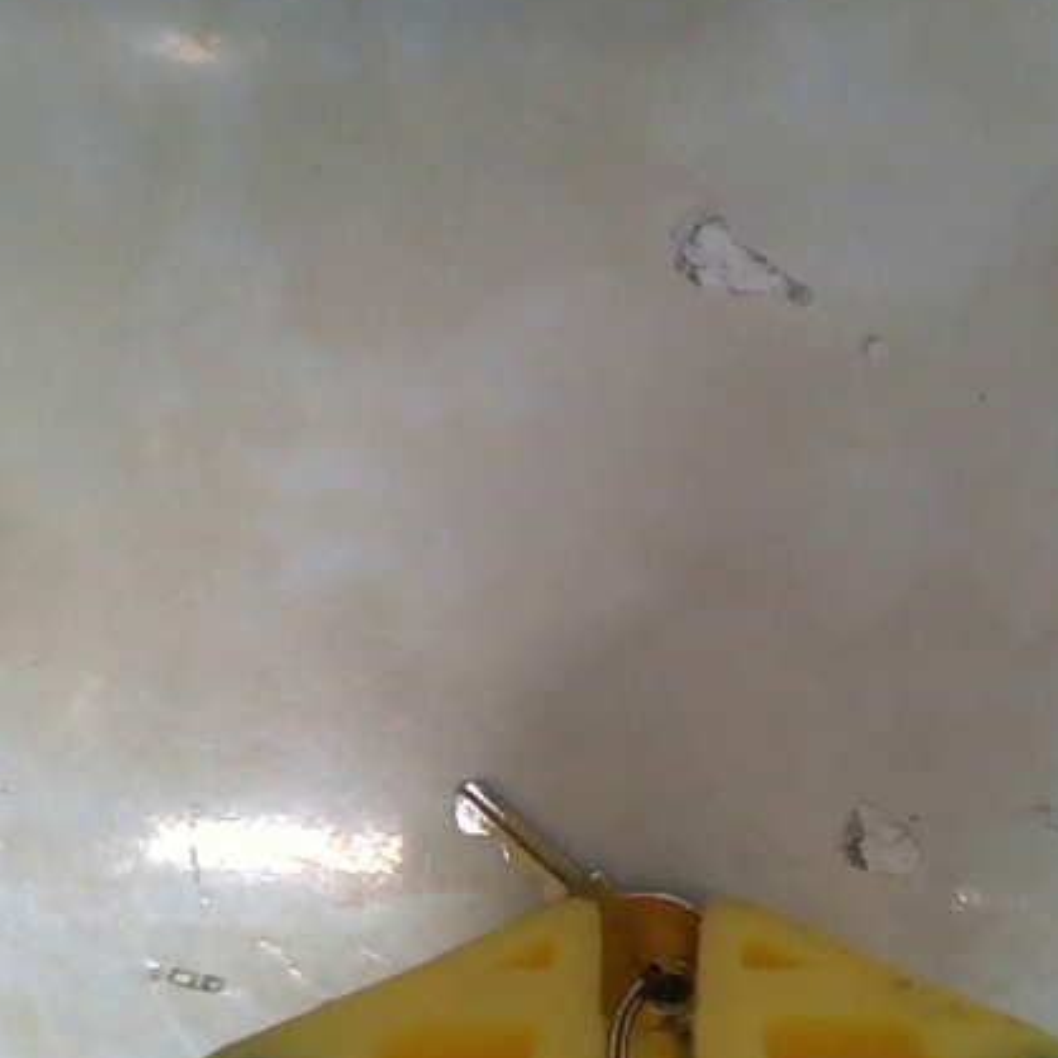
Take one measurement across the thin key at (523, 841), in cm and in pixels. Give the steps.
Physical size ≈ 1.7 cm
Opposite edges: (456, 796), (605, 895)
Size in pixels = √((605 - 456)² + (895 - 796)²) = 179 px
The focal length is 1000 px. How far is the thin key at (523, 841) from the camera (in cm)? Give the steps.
Depth = focal length · physical size / size in pixels = 1000 · 1.7 / 179 = 9.5 cm
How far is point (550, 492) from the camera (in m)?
0.09
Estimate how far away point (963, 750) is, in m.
0.09
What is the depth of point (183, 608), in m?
0.09
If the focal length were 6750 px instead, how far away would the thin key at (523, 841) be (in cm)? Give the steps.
Depth = focal length · physical size / size in pixels = 6750 · 1.7 / 179 = 64.1 cm
